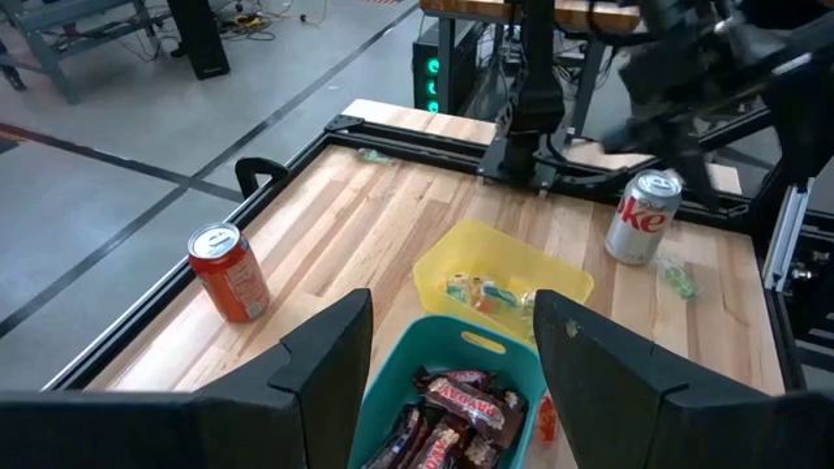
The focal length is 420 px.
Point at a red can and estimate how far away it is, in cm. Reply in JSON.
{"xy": [222, 255], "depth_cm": 45.2}
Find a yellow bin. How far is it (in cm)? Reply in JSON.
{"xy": [476, 252], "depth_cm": 57.9}
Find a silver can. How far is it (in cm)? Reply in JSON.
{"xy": [649, 202], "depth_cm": 51.5}
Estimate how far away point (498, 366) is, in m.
0.438
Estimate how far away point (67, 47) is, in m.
2.997
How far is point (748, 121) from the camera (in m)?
0.535
